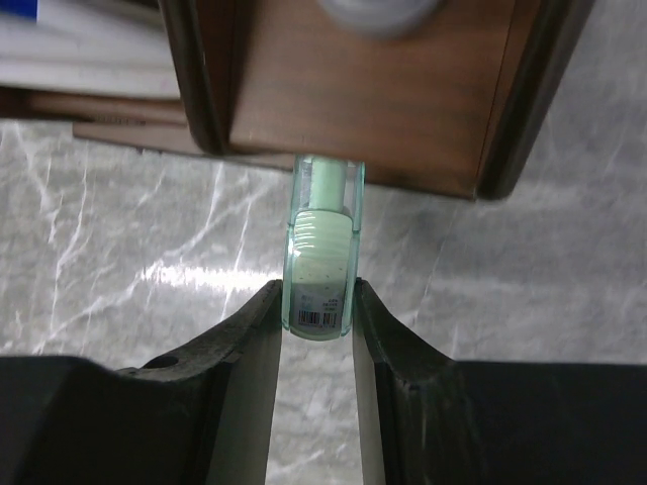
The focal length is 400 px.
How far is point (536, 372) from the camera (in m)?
0.033
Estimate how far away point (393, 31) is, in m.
0.091
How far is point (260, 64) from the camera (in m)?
0.102
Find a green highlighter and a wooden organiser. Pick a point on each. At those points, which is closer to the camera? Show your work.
Green highlighter: at (325, 224), depth ≈ 12.8 cm
Wooden organiser: at (441, 106), depth ≈ 9.6 cm
Compare the depths: 9.6 < 12.8
Closer: wooden organiser
